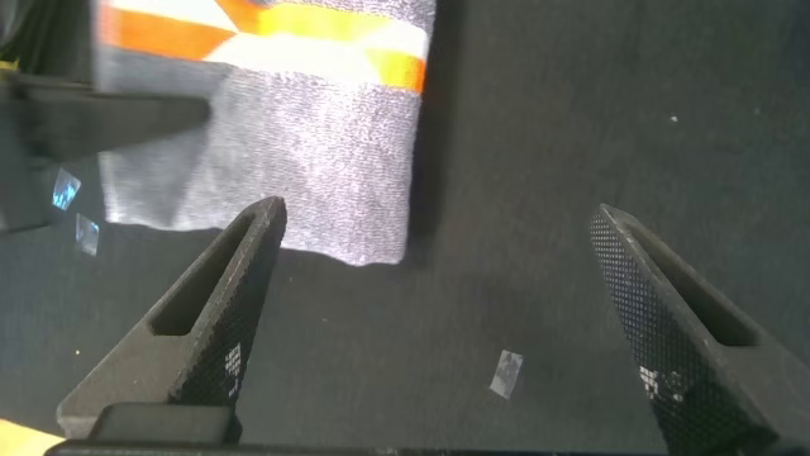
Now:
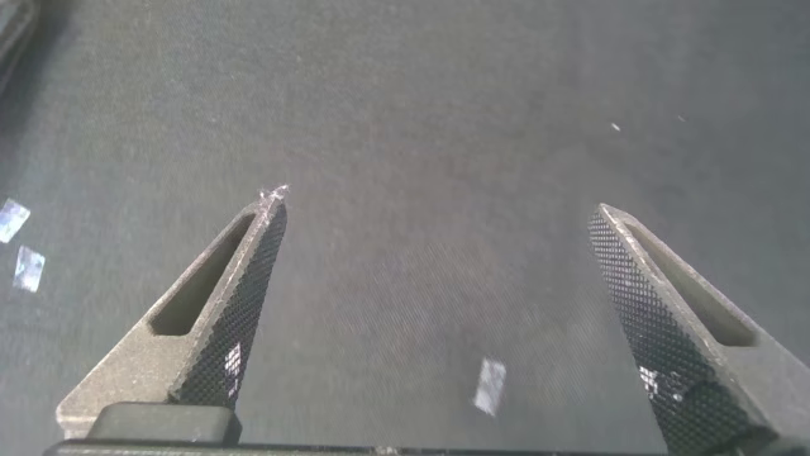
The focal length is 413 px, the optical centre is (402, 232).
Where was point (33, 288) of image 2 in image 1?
[93, 252]
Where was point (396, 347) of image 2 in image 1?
[418, 332]
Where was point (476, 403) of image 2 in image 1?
[492, 388]
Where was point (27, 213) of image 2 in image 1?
[78, 183]
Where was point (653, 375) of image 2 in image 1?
on the gripper
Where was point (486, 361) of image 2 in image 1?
[504, 352]
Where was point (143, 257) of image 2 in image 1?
[183, 233]
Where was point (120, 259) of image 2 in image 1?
[163, 232]
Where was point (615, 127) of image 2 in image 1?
[673, 118]
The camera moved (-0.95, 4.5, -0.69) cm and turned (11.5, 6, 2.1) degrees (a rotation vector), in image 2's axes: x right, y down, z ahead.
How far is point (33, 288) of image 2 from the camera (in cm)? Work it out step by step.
In image 1: (93, 252)
Lens distortion: small
With the camera's turn undone = (93, 252) rotated by (-11.5, -6, -2.1) degrees = (9, 357)
Shift in y = 357 - 288 = 69 px
Pixels from centre = 357 - 232 = 125 px
Depth = (focal length × move down - pixels from centre × move ahead) / shift = (413 × 4.5 - 125 × (-0.69)) / 69 = (1858.5 - (-86.25)) / 69 = 1944.75 / 69 = 28.2 cm
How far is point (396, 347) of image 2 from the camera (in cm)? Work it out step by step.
In image 1: (418, 332)
Lens distortion: small
With the camera's turn undone = (418, 332) rotated by (-11.5, -6, -2.1) degrees = (380, 426)
Shift in y = 426 - 347 = 79 px
Pixels from centre = 426 - 232 = 194 px
Depth = (focal length × move down - pixels from centre × move ahead) / shift = (413 × 4.5 - 194 × (-0.69)) / 79 = (1858.5 - (-133.86)) / 79 = 1992.36 / 79 = 25.2 cm
